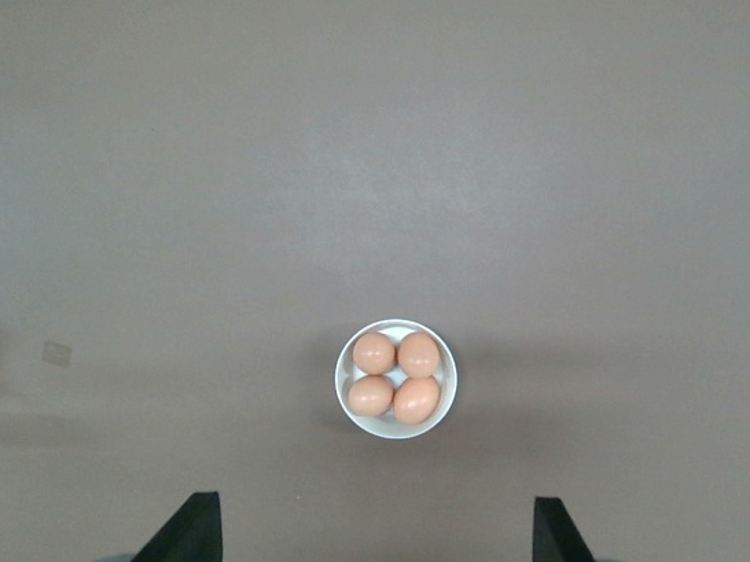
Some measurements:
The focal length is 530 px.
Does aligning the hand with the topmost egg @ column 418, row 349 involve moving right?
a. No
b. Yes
b. Yes
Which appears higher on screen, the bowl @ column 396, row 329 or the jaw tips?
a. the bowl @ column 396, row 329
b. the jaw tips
a. the bowl @ column 396, row 329
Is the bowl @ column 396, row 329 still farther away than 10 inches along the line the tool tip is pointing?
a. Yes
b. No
a. Yes
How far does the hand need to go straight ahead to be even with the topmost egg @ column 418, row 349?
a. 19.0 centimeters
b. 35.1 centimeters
b. 35.1 centimeters
